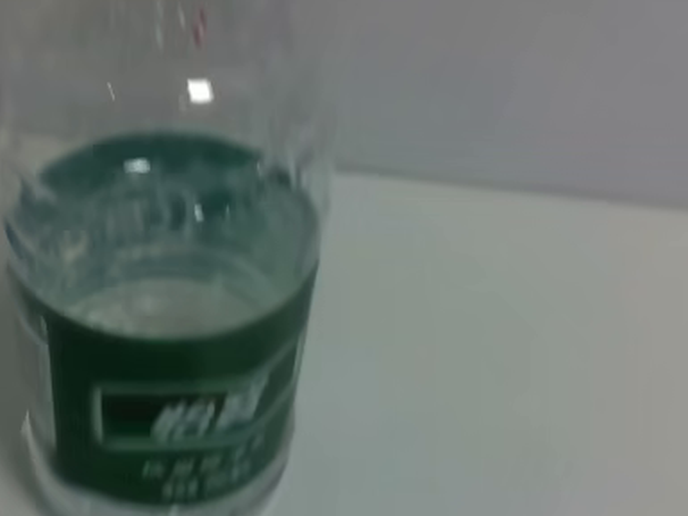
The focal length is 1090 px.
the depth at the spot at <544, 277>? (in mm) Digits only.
293
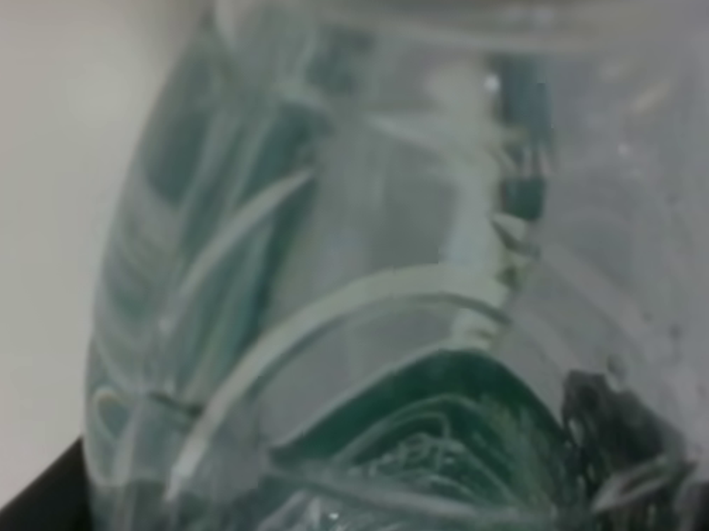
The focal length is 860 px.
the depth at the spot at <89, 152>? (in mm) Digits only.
211
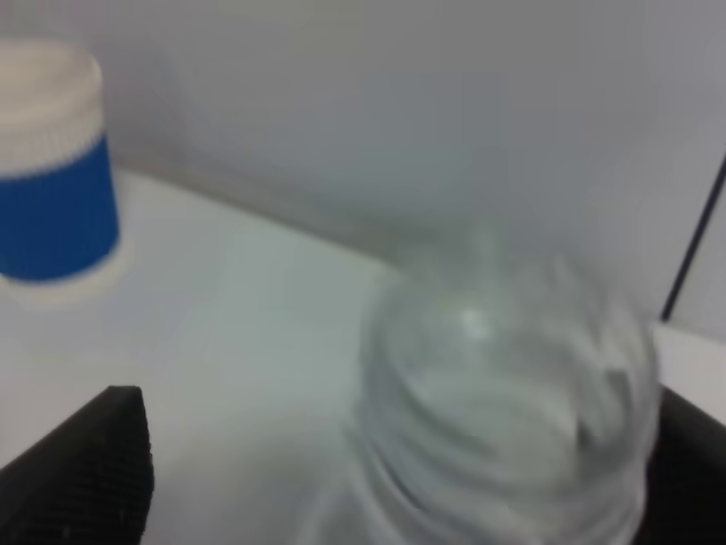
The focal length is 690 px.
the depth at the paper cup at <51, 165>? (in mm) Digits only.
285
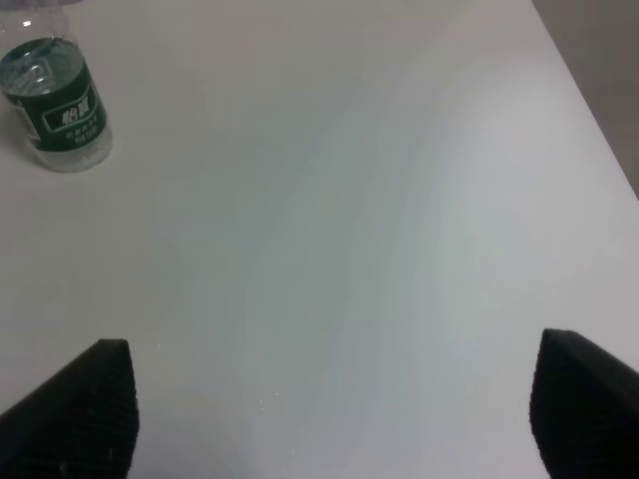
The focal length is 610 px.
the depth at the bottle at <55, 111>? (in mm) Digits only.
381
